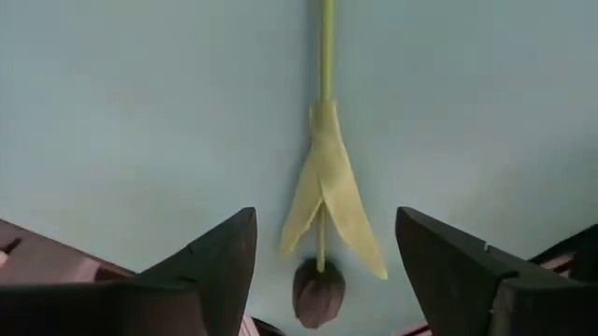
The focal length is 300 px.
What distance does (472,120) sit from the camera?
140 mm

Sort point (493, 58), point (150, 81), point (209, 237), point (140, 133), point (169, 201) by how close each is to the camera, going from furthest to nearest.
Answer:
point (169, 201)
point (140, 133)
point (150, 81)
point (493, 58)
point (209, 237)

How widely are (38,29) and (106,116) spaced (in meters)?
0.045

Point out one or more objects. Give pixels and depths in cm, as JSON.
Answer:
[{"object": "loose dark tulip", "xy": [320, 289], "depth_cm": 20.9}]

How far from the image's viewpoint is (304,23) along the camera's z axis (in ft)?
0.399

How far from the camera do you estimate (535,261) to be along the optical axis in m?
0.187

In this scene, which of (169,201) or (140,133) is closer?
(140,133)

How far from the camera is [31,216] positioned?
22.3cm

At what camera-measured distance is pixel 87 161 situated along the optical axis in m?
0.182

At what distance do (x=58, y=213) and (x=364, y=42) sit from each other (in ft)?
0.779

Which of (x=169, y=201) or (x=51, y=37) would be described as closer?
(x=51, y=37)

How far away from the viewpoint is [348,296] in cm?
24.0

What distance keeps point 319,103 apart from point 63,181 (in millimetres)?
177

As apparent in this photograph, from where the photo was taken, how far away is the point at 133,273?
248 mm

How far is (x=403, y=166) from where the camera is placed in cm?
16.1

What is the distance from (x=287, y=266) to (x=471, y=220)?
130 mm

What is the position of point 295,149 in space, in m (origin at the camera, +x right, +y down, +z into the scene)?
(-0.005, -0.010, 0.161)

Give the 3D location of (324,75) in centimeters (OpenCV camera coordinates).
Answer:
(0.9, -4.1, 13.2)
